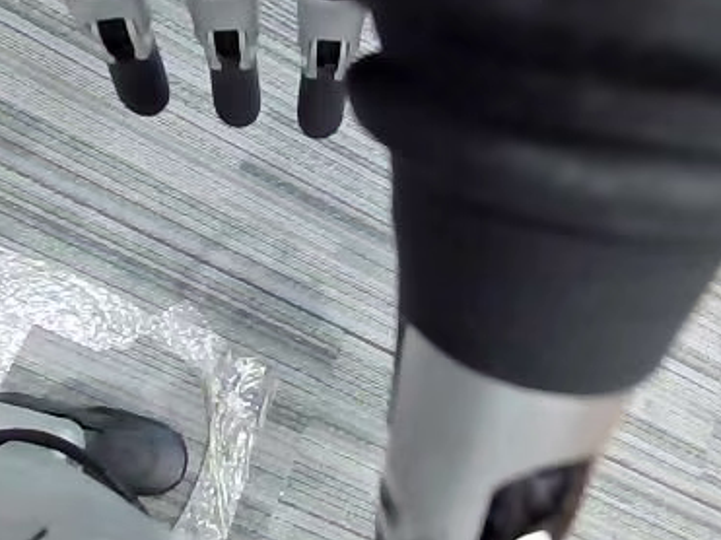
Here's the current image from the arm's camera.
**From the camera's point of view, which is nearer: pixel (383, 61) or pixel (123, 403)?**
pixel (383, 61)

**Could you estimate how far pixel (510, 492) is from the camera?**
8.6 centimeters

**How far away from the viewer does pixel (30, 150) sit?**
51.5 centimeters

**Could you estimate how far pixel (257, 303) is from the camera?**
57.8 centimeters

**From the camera, how far is pixel (131, 315)?**
53.5 centimeters

**What's the camera's distance to pixel (80, 346)?**
52.1 centimeters

**Distance, pixel (123, 403) to pixel (131, 315)?**
7.9 centimeters

